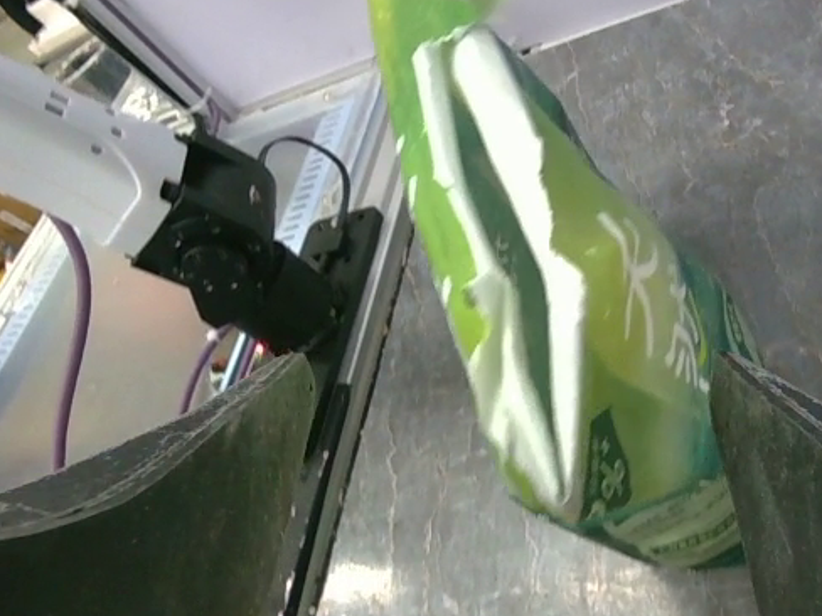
What is the fingertip distance to the bag at pixel x=519, y=233 in centimetres? Number only.
3.1
